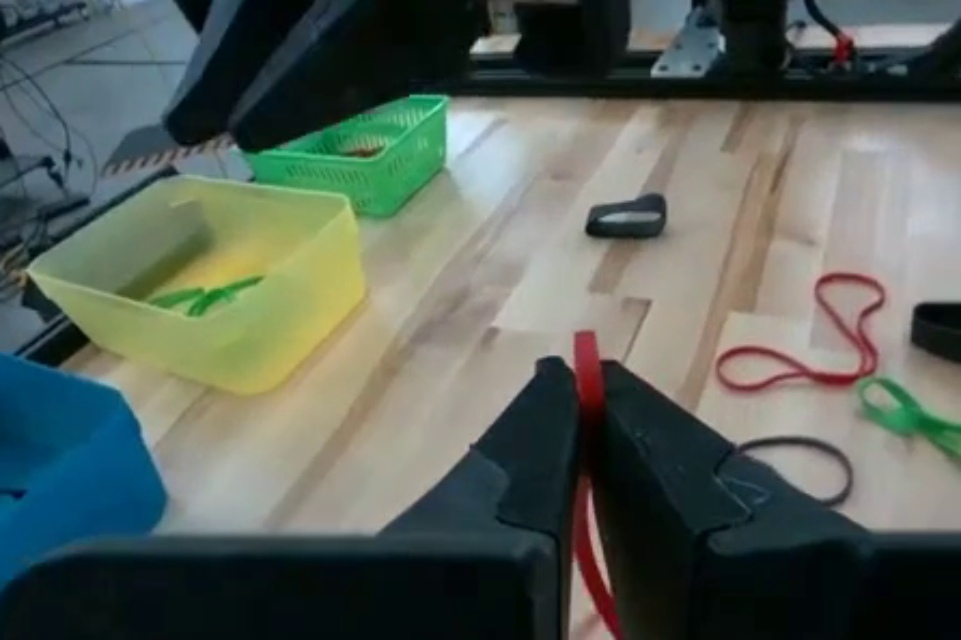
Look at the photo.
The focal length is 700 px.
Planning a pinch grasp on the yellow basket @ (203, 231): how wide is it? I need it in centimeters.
roughly 20.7 cm
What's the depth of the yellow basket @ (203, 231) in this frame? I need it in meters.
roughly 0.529 m
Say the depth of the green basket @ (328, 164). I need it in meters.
roughly 0.524 m
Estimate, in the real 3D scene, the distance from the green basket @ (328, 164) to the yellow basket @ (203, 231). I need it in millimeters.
roughly 109 mm
